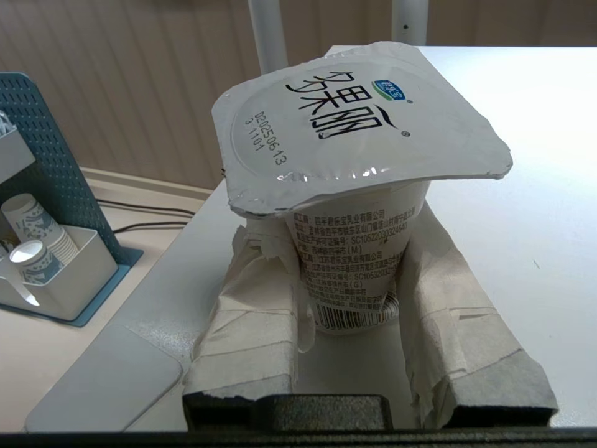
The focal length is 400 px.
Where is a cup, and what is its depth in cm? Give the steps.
Position in the image: (38, 263)
Endpoints: (18, 245), (50, 279)
Size in pixels = sqrt((50 - 18)**2 + (279 - 245)**2) = 47 px
True size ~ 7.9 cm
Depth = focal length * true size / size in pixels = 400 * 7.9 / 47 = 67.2 cm
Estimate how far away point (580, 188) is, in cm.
16.8
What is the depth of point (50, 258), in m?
0.700
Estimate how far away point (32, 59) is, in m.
0.904
